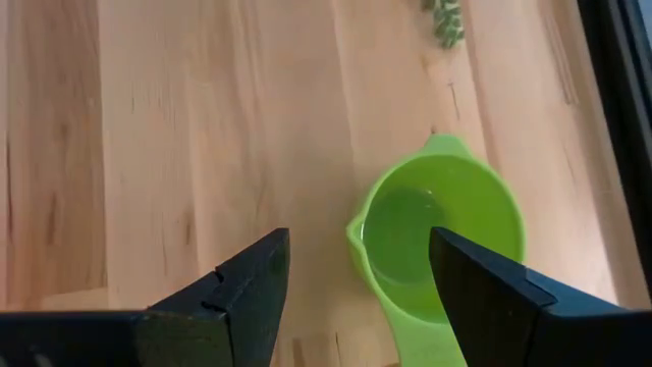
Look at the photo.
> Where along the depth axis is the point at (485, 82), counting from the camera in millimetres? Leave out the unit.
217
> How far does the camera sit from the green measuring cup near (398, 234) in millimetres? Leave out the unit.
191
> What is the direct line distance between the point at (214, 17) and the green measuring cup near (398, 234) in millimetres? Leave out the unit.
168
